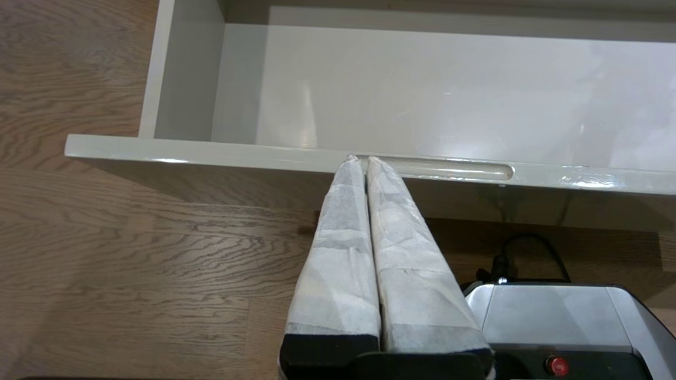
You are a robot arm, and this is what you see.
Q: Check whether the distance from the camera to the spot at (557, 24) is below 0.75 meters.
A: Yes.
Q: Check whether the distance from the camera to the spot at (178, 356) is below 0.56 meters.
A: No.
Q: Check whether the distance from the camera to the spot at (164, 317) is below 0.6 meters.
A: No.
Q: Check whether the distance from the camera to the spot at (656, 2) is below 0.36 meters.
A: No.
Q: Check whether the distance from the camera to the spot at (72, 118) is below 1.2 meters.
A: Yes.
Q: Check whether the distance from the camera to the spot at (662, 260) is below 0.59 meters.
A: No.
